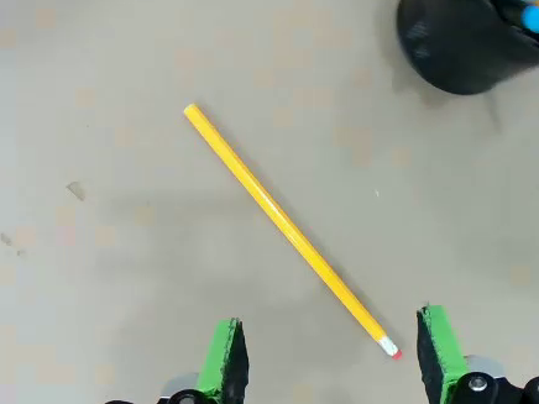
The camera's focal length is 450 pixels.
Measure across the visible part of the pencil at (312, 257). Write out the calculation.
Physical size ≈ 18.9 cm
Endpoints: (187, 106), (397, 359)
Apparent size = √((397 − 187)² + (359 − 106)²) = 329 px
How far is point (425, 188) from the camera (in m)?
0.26
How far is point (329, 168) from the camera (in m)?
0.25
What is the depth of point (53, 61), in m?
0.22
